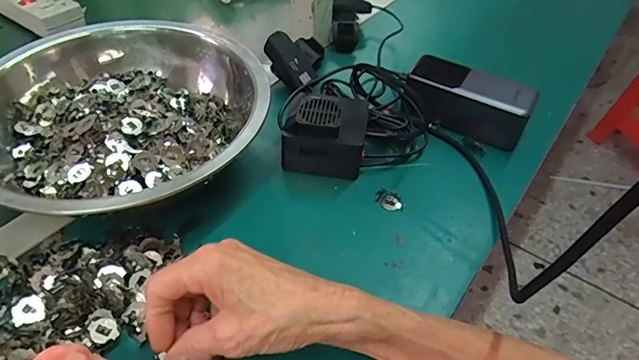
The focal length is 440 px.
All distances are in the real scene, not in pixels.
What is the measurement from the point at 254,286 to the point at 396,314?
0.087 meters

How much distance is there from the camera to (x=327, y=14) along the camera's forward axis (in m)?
0.567

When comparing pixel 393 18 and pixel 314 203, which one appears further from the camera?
pixel 393 18

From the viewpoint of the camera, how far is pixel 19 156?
0.390 m

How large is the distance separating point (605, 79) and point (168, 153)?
7.368ft

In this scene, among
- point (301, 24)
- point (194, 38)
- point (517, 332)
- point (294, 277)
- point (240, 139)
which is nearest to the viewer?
point (294, 277)

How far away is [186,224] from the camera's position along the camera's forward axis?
0.379 meters

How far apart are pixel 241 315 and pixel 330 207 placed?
0.169 m

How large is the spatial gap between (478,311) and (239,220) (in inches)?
39.07

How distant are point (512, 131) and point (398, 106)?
0.122m

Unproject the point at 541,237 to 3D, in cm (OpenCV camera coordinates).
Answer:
(67.7, 17.5, 136.1)

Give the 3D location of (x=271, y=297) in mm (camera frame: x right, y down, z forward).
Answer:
(-27, 67, 246)

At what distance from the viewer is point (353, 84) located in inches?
18.77

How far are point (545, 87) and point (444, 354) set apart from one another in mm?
1028

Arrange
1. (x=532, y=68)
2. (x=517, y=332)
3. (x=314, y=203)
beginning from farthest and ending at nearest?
(x=517, y=332)
(x=532, y=68)
(x=314, y=203)

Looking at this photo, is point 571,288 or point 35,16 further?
point 571,288

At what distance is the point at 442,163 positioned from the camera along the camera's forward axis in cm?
44.7

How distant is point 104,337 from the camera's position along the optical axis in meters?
0.293

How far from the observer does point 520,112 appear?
1.422 feet

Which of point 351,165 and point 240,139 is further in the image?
point 351,165

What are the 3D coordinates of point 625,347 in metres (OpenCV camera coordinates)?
(0.775, 0.424, 1.132)

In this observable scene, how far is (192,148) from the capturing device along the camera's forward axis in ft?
1.228

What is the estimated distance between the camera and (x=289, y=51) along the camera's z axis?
49.6 centimetres
